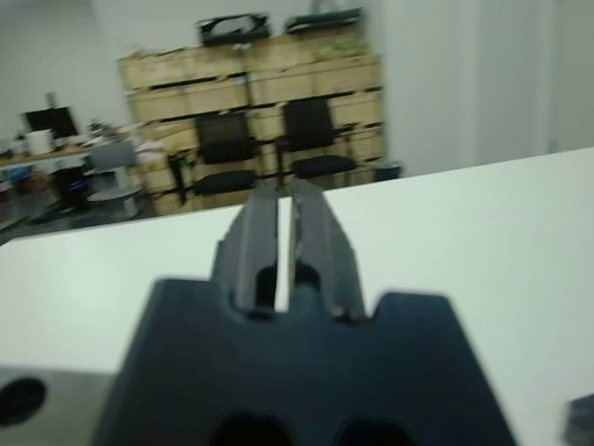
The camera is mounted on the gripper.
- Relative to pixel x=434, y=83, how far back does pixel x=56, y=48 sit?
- 5.0 feet
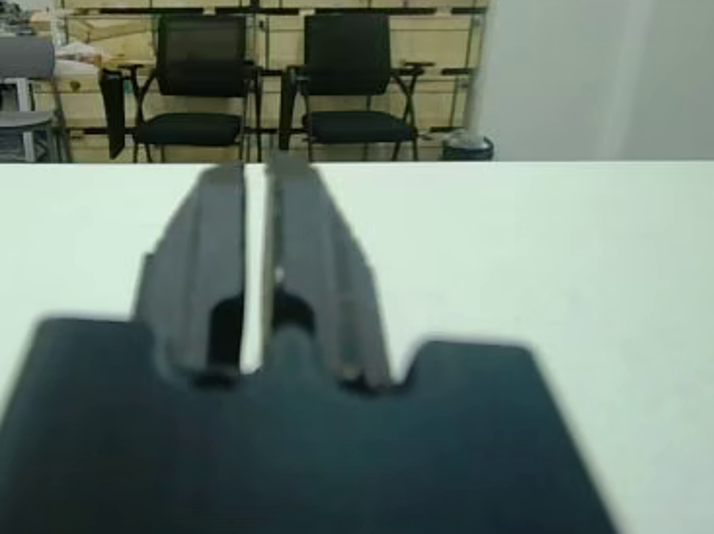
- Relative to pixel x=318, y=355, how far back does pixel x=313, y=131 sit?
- 7.6 feet
